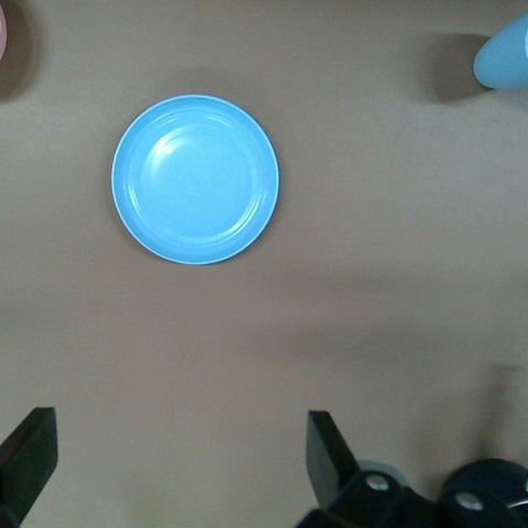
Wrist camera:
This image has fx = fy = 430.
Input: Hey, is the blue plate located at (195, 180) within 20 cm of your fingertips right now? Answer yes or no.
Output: No
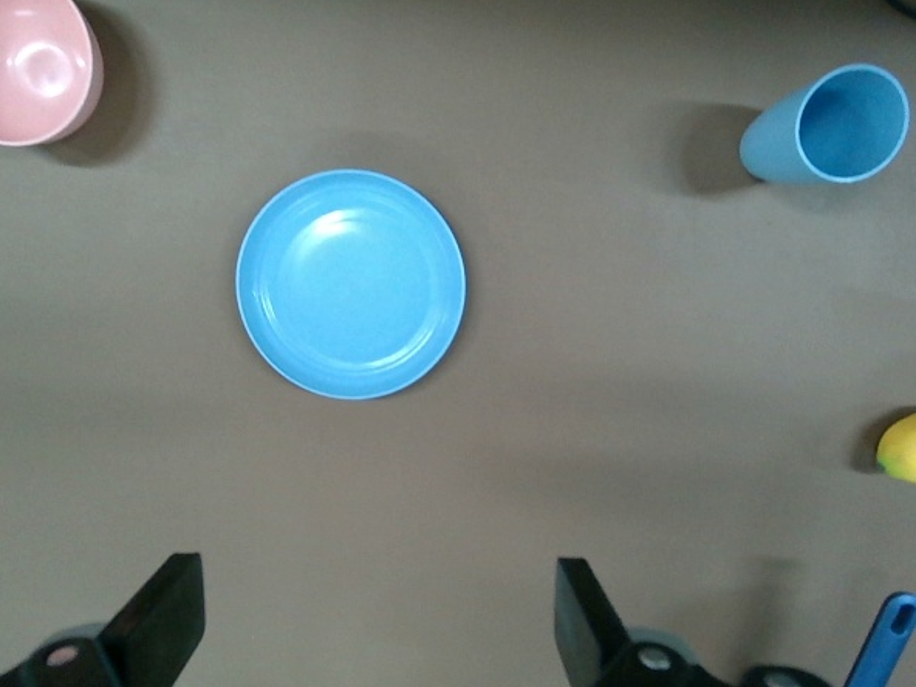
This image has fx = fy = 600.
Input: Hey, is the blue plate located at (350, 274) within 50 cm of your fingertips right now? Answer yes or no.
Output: Yes
